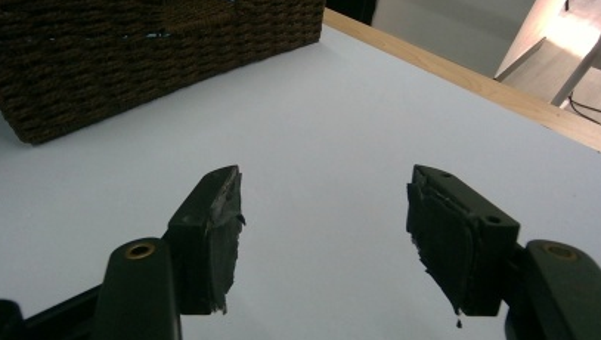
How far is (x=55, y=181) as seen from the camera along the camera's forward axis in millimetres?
263

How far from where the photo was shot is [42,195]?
0.25m

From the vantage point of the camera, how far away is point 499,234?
6.9 cm

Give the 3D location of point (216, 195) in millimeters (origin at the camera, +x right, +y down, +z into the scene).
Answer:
(-22, 7, 82)

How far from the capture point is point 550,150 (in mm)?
331

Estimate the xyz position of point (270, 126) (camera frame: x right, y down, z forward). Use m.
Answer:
(-0.030, -0.044, 0.328)

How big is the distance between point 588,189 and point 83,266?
16.64 inches

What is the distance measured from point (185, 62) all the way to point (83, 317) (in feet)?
1.07

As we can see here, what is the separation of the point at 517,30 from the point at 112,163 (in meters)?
1.72

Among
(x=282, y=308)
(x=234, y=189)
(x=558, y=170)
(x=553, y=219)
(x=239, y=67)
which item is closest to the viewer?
(x=234, y=189)

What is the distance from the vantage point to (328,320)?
20.2cm

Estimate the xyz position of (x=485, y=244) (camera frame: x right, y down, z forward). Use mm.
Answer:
(40, 16, 70)

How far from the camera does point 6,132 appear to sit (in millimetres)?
296

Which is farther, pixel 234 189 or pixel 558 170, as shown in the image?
pixel 558 170

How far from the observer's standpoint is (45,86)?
26.6 cm

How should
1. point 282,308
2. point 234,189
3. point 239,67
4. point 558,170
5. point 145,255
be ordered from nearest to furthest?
point 145,255 < point 234,189 < point 282,308 < point 558,170 < point 239,67

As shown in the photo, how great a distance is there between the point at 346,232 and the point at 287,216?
1.87 inches

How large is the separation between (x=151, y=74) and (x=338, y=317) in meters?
0.28

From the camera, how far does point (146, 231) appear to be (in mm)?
237

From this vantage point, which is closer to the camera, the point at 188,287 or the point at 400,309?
the point at 188,287

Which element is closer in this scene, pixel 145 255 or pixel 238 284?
pixel 145 255

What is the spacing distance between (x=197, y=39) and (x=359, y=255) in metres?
0.27

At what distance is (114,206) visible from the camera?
0.25m
